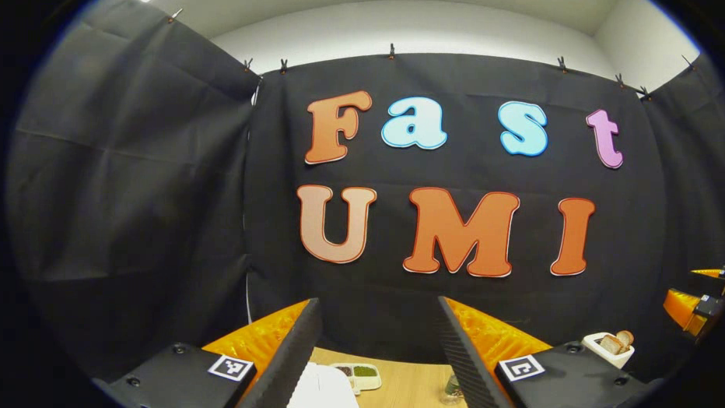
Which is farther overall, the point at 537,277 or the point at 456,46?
the point at 456,46

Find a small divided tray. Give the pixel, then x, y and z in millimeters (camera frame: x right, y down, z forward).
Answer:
(356, 376), at (-30, 640, 630)

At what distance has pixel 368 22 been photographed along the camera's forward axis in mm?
1117

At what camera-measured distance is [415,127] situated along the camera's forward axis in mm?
869

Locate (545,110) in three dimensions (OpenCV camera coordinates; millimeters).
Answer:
(679, -397, 681)

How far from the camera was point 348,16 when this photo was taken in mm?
1150

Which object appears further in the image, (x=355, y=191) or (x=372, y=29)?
(x=372, y=29)

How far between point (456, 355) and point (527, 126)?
91.3 cm

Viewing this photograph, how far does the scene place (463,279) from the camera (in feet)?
2.402

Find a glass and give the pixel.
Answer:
(453, 387)

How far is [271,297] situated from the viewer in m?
1.095

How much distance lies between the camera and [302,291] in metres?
1.001

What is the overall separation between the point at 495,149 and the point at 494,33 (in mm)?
822

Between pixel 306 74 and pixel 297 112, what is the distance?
0.925 feet

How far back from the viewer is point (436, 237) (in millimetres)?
785

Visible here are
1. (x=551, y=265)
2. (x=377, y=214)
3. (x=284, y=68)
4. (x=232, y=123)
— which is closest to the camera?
(x=551, y=265)

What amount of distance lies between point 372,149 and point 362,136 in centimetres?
8.2

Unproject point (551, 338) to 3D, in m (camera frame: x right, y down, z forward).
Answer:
(0.624, 0.519, 0.530)

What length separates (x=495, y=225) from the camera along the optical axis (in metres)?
0.710
